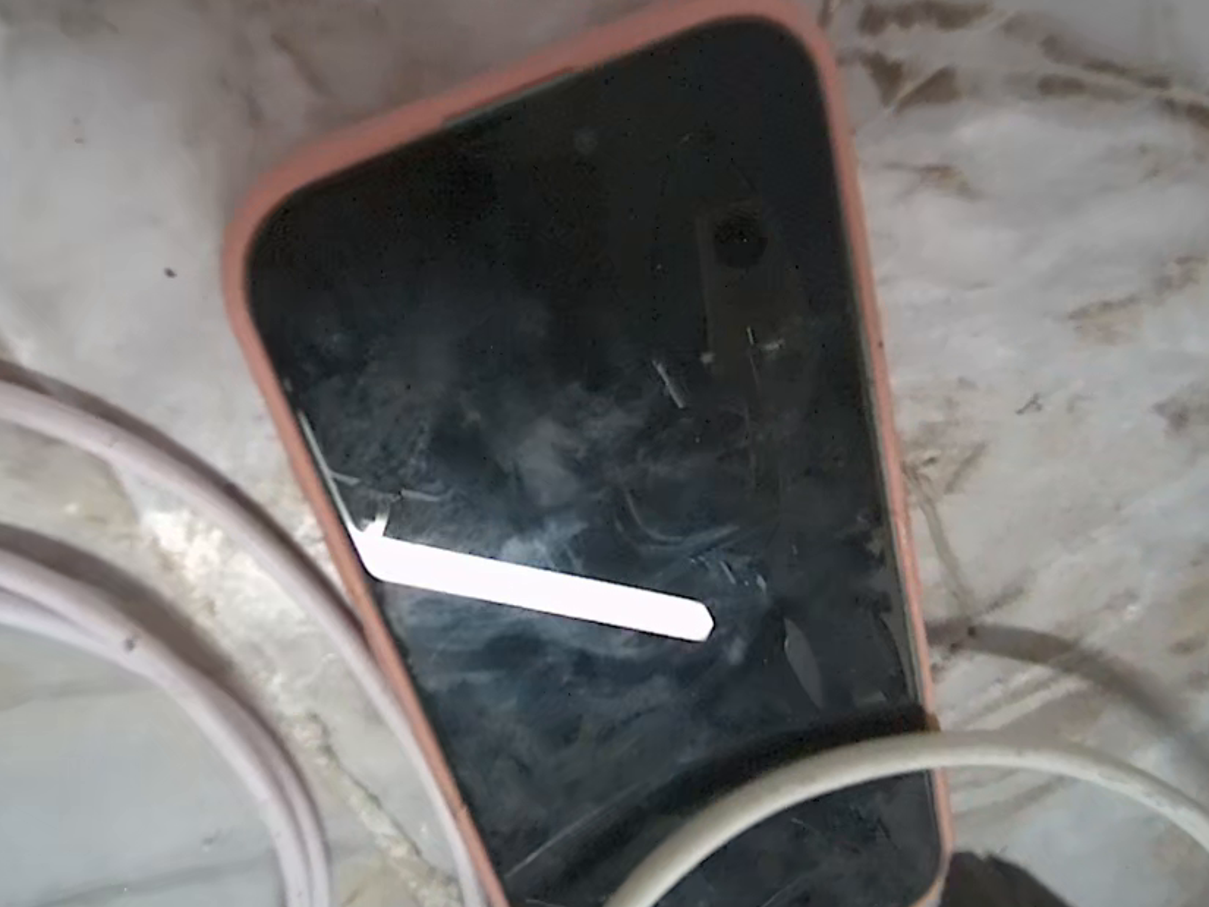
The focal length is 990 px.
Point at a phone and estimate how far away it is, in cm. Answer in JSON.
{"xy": [544, 292], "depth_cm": 11.6}
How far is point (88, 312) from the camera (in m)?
0.120
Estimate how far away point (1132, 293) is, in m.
0.142
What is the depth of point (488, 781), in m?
0.141
